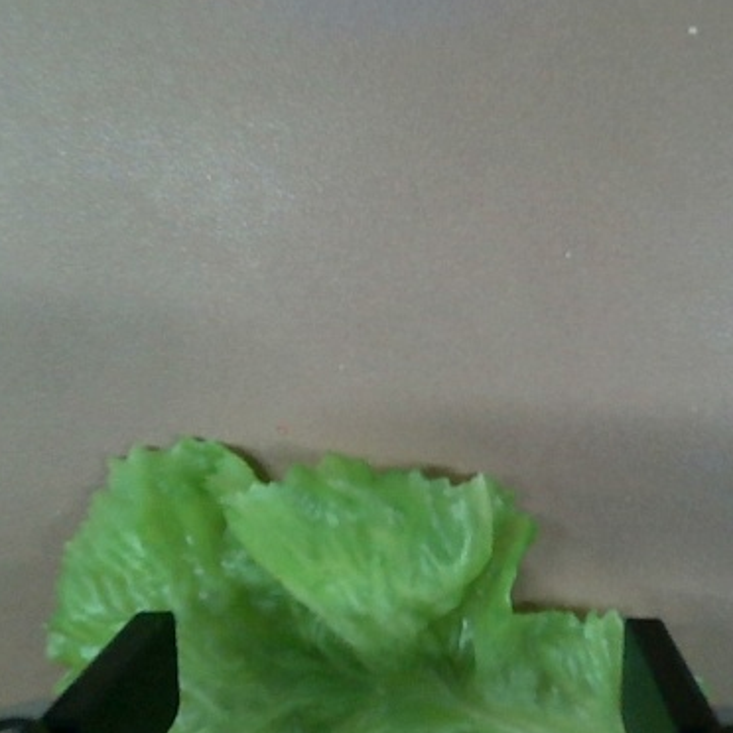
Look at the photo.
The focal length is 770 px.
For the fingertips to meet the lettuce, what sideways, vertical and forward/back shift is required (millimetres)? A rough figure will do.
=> left by 9 millimetres / down by 13 millimetres / forward by 5 millimetres
